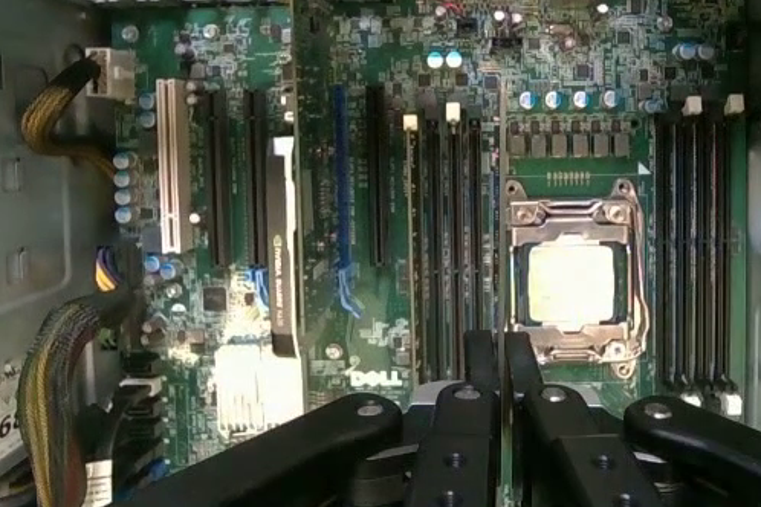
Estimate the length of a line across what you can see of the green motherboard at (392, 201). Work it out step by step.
Actual size ≈ 31.8 cm
Edge pixels: (126, 234), (743, 159)
Size in the image = √((743 − 126)² + (234 − 159)²) = 622 px
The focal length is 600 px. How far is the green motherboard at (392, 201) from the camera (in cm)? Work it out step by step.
Distance = focal length × actual size ÷ size in the image = 600 × 31.8 ÷ 622 = 30.7 cm
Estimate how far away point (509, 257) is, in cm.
30.2
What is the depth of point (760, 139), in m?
0.295
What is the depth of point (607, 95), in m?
0.295
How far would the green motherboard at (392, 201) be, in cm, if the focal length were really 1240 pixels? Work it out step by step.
Distance = focal length × actual size ÷ size in the image = 1240 × 31.8 ÷ 622 = 63.4 cm
